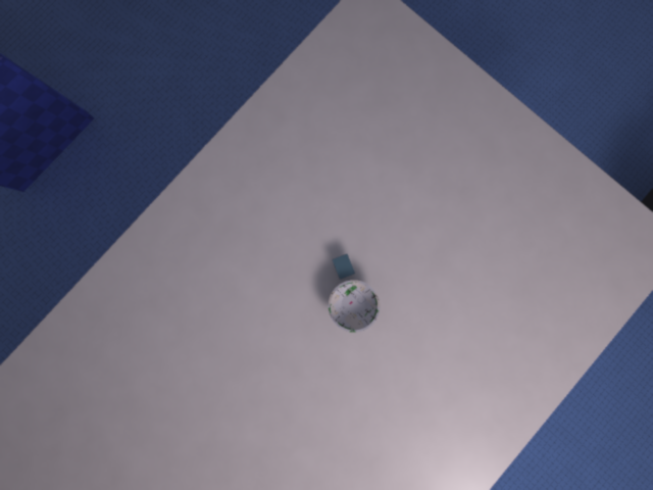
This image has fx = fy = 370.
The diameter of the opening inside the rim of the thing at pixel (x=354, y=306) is 104 millimetres.
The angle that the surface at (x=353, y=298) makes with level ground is 2 deg.
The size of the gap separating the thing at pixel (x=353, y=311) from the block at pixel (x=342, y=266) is 13 millimetres.
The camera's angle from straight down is 4 deg.
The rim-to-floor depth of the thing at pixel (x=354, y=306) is 33 millimetres.
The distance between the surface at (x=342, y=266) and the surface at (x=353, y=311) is 107 millimetres.
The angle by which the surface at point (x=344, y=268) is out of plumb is 90 deg.
